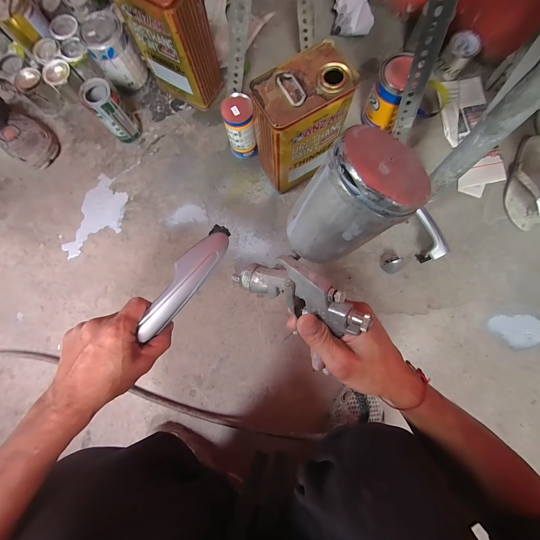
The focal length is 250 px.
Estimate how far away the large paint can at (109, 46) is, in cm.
65.3
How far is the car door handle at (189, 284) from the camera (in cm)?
31.4
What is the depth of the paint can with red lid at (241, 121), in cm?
61.1
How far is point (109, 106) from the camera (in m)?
0.601
